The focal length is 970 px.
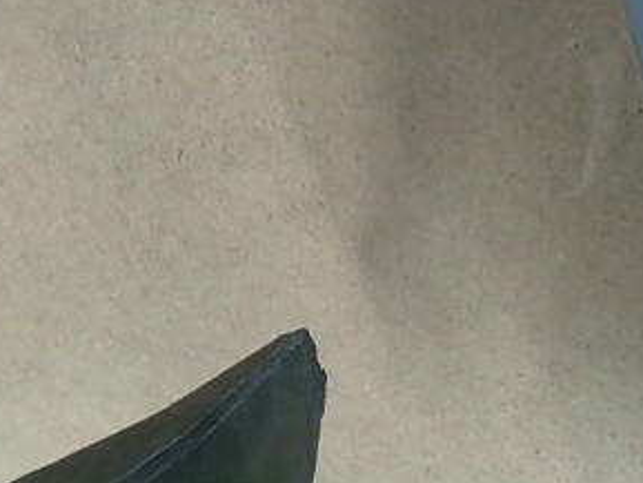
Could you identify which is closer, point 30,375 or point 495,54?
point 495,54

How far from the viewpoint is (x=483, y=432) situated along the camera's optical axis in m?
0.197

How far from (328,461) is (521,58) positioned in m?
0.112

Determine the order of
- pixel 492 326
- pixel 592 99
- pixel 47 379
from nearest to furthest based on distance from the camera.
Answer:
pixel 592 99 < pixel 492 326 < pixel 47 379

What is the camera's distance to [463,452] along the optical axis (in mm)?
202

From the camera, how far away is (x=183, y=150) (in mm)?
212

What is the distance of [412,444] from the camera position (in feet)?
0.685

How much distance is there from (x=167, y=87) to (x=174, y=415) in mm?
108

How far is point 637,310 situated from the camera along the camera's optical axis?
164mm

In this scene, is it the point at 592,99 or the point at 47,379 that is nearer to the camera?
the point at 592,99

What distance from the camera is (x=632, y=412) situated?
6.91 inches

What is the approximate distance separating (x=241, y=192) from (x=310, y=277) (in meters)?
0.023

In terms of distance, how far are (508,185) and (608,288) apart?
0.083ft

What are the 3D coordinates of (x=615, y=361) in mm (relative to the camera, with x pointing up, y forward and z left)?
(-22, 172, -54)

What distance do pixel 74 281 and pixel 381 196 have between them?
9.9 centimetres

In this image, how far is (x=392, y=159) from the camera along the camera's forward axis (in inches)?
7.03

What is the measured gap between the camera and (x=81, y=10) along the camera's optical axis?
8.46 inches

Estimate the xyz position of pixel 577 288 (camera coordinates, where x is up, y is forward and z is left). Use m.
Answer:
(-0.008, 0.168, -0.046)

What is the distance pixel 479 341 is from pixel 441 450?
0.106 ft

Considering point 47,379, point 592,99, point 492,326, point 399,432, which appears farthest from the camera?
point 47,379

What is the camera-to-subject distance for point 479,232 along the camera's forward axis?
0.174 m

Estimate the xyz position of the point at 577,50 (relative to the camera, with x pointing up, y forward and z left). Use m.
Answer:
(0.030, 0.147, -0.040)
